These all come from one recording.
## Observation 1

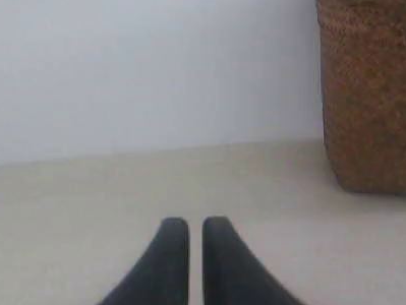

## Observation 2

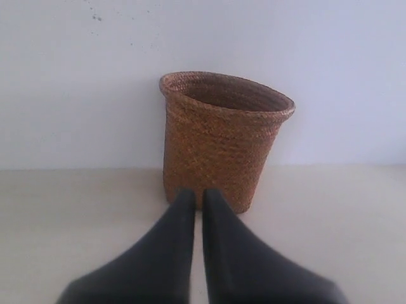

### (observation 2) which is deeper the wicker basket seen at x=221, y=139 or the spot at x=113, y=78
spot at x=113, y=78

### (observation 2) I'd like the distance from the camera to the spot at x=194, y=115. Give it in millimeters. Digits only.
514

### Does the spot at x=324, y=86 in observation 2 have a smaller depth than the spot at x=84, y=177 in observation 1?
nope

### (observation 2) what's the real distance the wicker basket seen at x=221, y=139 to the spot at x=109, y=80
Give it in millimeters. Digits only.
267

